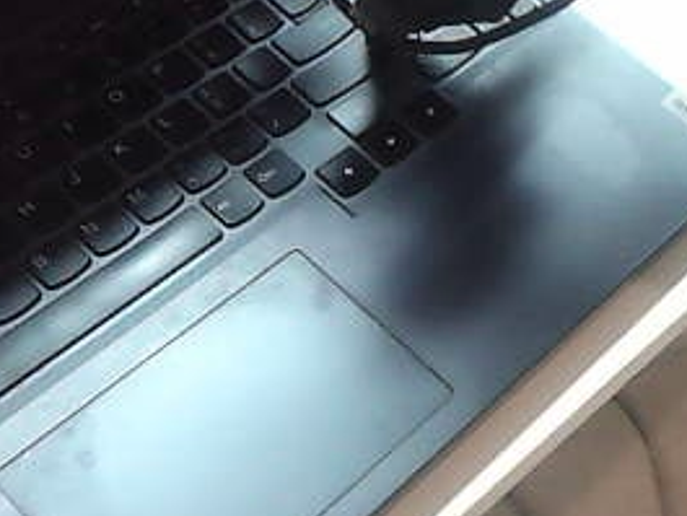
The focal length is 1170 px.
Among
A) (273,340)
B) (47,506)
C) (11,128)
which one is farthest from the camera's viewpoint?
(11,128)

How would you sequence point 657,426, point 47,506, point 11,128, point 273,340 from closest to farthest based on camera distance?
point 47,506
point 273,340
point 11,128
point 657,426

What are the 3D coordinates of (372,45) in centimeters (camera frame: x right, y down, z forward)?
(1.2, -8.0, 45.9)

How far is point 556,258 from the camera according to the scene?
1.354 feet

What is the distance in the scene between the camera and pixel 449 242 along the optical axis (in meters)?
0.414

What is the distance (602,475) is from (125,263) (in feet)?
2.932

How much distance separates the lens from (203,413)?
37.5 cm

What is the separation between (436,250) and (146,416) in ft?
0.371

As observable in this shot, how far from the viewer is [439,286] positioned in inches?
15.92

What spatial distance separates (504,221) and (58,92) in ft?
0.533

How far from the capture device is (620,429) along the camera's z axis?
1.229 metres

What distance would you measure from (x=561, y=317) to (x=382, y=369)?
66mm

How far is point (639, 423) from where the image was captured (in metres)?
1.234

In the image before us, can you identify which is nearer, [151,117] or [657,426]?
[151,117]

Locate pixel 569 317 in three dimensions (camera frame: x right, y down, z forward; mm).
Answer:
(77, 20, 400)

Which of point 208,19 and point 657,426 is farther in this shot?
point 657,426

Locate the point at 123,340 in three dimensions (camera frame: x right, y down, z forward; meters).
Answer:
(-0.069, 0.027, 0.388)

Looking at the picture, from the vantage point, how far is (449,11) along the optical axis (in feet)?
1.322

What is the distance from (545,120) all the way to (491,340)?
0.325ft

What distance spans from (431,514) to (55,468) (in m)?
0.115

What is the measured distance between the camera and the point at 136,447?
14.49 inches

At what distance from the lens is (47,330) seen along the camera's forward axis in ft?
1.276
